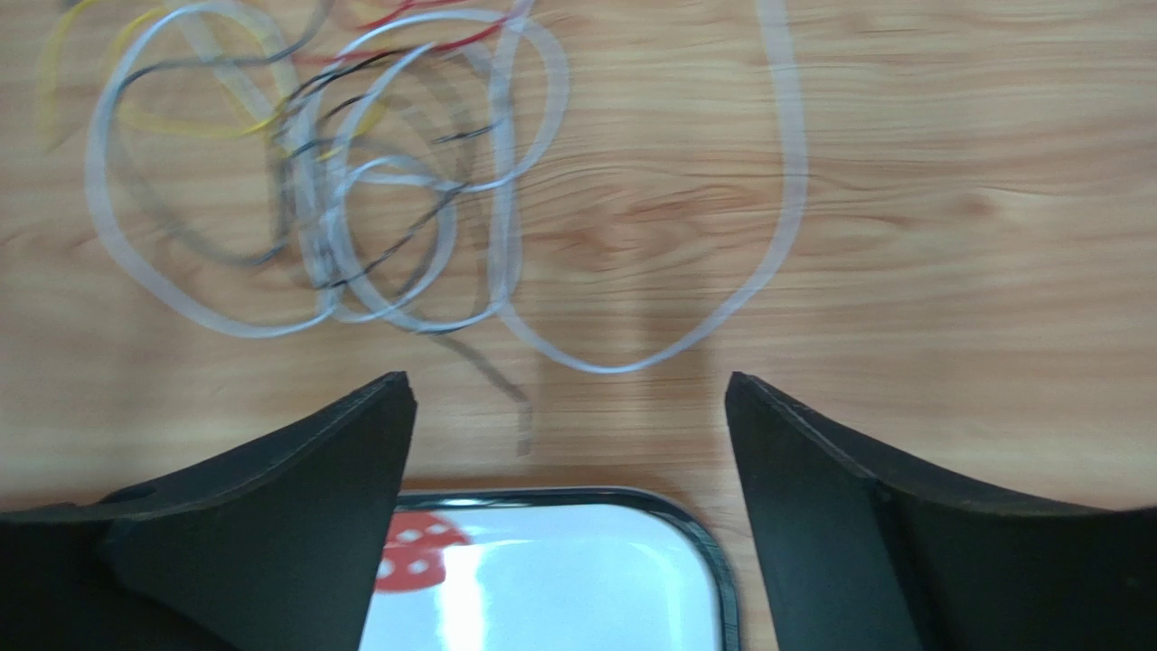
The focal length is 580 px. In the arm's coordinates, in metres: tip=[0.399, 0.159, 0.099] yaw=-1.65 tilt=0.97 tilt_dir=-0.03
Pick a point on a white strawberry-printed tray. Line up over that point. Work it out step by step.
White strawberry-printed tray: at (564, 577)
Going straight down, the gripper lands at: (587, 384)
Error right in the picture ≈ -0.010 m
Error up in the picture ≈ -0.074 m
Picture right, in the arm's axes = (cos(yaw), sin(yaw)) = (cos(-1.65), sin(-1.65)) = (-0.079, -0.997)
Picture up, in the arm's axes = (-sin(yaw), cos(yaw)) = (0.997, -0.079)
Move = error right × picture right + error up × picture up = -0.010 × (-0.079, -0.997) + (-0.074) × (0.997, -0.079) = (-0.073, 0.016) m
Goal = tip + move = (0.399, 0.159) + (-0.073, 0.016) = (0.326, 0.175) m
Length of the move = √((-0.073)² + 0.016²) = 0.075 m
Lined up to begin with (within 0.02 m)? 0.075 ≥ 0.02, so no
